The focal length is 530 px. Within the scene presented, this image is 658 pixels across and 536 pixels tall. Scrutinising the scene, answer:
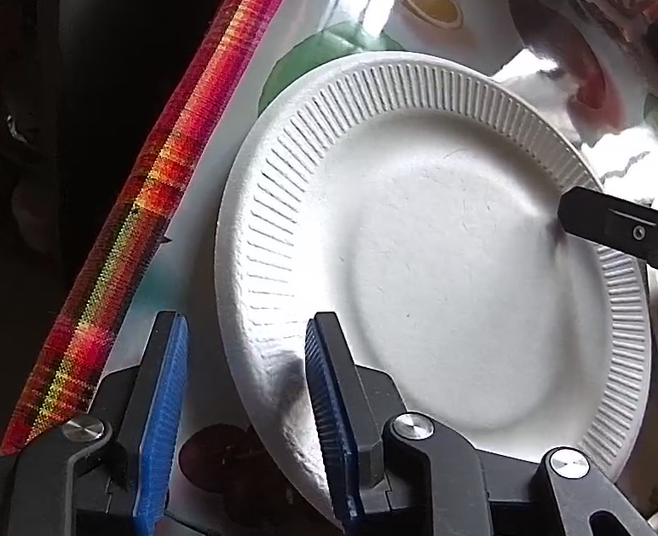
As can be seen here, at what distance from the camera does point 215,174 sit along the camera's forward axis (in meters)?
0.150

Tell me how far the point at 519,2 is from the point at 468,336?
0.214m

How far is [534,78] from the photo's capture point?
245 millimetres

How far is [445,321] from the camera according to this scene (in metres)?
0.165

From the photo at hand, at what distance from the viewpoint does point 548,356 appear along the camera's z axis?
18.0cm

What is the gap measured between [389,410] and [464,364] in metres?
0.079

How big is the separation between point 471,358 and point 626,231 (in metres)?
0.075

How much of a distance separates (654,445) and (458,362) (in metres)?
0.138

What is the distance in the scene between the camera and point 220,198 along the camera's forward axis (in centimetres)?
14.8

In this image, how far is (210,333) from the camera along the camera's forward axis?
0.136m

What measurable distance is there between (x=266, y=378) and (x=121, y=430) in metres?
0.048

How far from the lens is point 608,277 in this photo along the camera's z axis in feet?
0.663

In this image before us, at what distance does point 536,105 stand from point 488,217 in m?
0.090

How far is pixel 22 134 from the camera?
1.232ft

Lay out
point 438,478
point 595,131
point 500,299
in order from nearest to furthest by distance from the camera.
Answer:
point 438,478
point 500,299
point 595,131

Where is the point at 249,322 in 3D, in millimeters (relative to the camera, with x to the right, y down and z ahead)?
(-19, 13, 127)

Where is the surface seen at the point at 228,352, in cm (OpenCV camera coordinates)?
(-2.4, 2.1, 12.6)

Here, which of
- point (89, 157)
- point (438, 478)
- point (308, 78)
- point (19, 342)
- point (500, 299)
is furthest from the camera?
point (19, 342)

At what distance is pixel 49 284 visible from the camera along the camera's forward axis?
2.123ft

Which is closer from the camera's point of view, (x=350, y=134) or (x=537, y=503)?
(x=537, y=503)

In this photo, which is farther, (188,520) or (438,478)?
(188,520)

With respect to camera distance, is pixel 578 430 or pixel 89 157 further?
pixel 89 157

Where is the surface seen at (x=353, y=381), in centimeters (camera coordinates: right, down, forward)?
(0.5, 2.2, 10.0)
